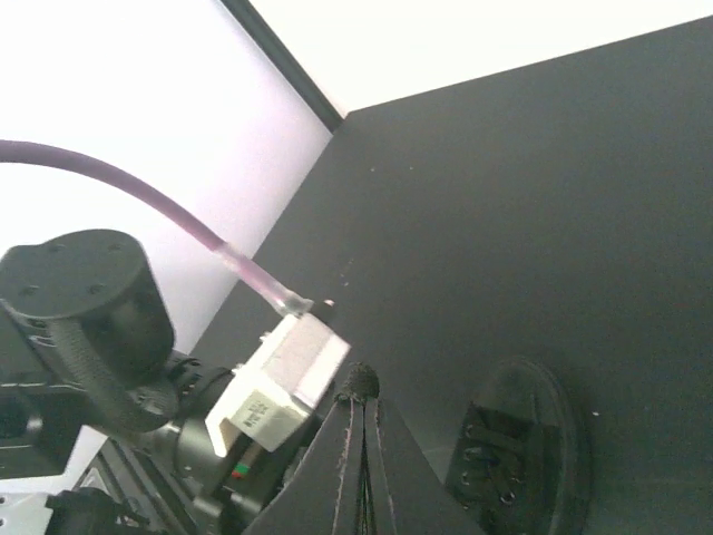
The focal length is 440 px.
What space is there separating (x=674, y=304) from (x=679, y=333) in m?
0.024

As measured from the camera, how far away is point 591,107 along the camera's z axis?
1.618 ft

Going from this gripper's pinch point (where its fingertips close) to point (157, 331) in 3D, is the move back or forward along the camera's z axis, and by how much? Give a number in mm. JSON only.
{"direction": "forward", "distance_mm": 111}

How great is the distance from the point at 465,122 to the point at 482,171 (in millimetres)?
124

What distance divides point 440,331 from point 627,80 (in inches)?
13.89

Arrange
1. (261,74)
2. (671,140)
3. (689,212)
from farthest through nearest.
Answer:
(261,74)
(671,140)
(689,212)

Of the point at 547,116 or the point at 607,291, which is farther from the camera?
the point at 547,116

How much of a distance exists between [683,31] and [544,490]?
0.509 metres

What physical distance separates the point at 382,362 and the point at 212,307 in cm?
47.3

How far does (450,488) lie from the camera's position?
1.009ft

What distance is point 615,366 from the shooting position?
1.069ft

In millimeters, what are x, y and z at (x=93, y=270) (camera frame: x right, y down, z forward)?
(-113, 1, 188)

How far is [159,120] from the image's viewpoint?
0.735 m

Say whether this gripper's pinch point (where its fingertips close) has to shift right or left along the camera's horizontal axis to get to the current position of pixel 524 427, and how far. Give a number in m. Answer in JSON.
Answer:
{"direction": "right", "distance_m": 0.116}

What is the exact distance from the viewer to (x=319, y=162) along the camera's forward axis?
856 millimetres

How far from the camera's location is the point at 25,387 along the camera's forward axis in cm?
21.2

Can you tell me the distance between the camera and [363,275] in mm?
570

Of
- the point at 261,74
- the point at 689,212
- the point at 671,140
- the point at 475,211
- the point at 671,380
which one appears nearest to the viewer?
the point at 671,380

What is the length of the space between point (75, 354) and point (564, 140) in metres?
0.503

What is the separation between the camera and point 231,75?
0.808 metres

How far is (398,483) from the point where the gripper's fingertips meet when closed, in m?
0.034

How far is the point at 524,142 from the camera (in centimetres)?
52.8

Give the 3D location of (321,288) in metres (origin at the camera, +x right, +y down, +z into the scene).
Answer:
(-0.043, 0.027, 0.611)

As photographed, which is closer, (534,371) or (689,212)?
(534,371)

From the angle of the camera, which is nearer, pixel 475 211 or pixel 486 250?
pixel 486 250

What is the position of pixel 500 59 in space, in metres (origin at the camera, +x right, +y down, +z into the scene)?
(0.219, -0.308, 0.637)

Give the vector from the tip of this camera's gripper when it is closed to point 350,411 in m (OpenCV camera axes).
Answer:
(-0.003, -0.006, -0.012)
